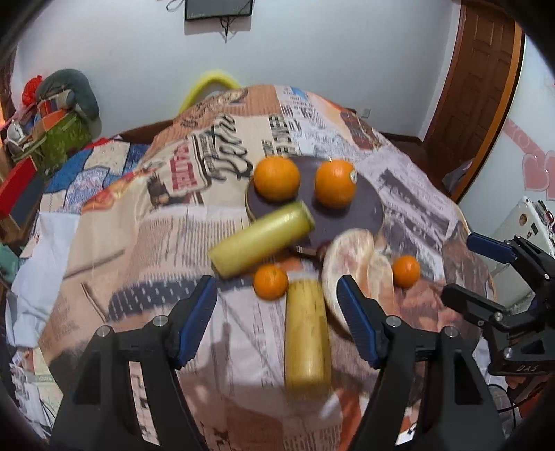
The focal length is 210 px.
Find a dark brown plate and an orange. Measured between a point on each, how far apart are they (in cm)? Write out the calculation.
Dark brown plate: pixel (365, 212), depth ~ 28.6 cm
Orange: pixel (276, 179), depth ~ 26.5 cm
Gap across the image ~ 13.1 cm
Depth gap = 28.6 - 26.5 = 2.1 cm
Total distance = sqrt(gap across the image**2 + depth gap**2) = sqrt(13.1**2 + 2.1**2) = 13.3 cm
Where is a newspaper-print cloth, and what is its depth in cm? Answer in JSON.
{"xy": [145, 233], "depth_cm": 24.0}
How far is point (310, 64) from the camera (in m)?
1.191
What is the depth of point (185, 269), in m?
0.204
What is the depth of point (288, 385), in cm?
12.4
